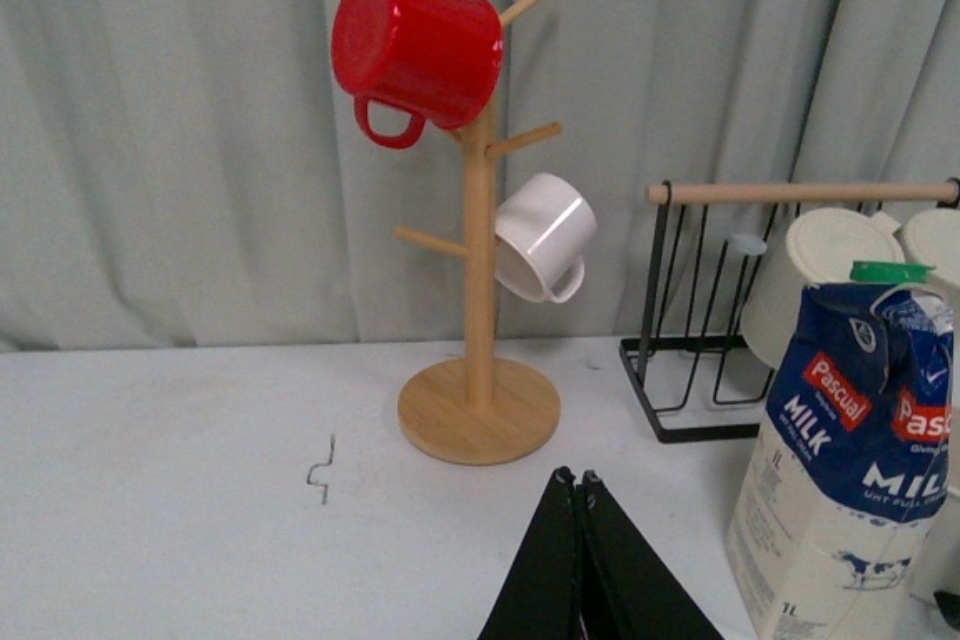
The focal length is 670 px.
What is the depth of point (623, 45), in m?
0.462
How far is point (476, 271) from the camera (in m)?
0.451
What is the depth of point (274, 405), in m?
0.535
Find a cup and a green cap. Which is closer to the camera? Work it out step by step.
Cup: pixel (418, 49), depth ~ 33.7 cm
Green cap: pixel (865, 269), depth ~ 29.6 cm
Depths: 29.6 < 33.7
Closer: green cap
